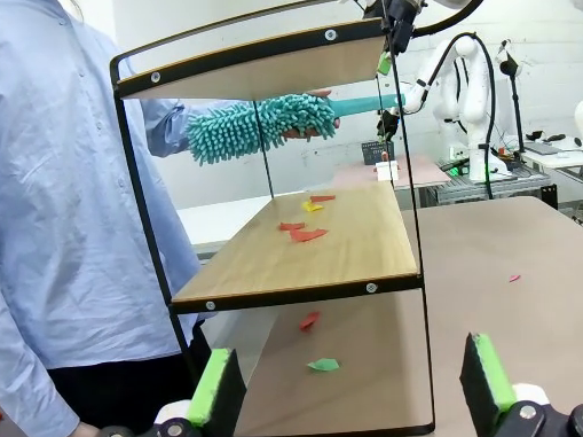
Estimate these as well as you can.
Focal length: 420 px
Question: More than 0.22 metres between the camera and the shelf at 296,256? Yes or no?
Answer: Yes.

Question: What's the camera-distance offset of point 61,67 beyond point 234,270?
Answer: 0.061 metres.

Question: Do you think point 478,93 or point 176,313 is closer to the camera?
Answer: Point 176,313.

